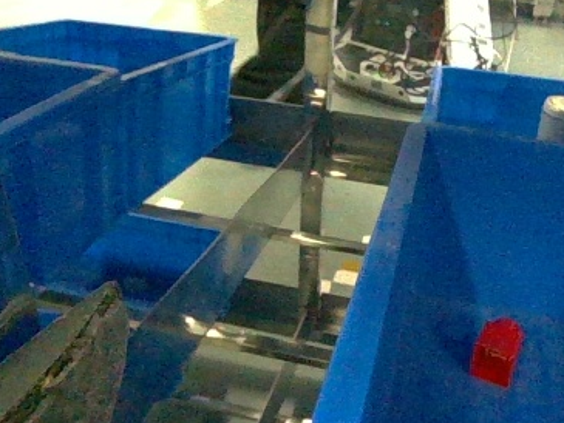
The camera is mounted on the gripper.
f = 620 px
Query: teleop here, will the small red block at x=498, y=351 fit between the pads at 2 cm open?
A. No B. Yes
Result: A. No
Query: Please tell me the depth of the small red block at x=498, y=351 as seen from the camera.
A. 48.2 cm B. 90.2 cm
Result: A. 48.2 cm
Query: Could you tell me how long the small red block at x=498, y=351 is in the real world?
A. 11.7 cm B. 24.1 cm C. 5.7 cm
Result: C. 5.7 cm
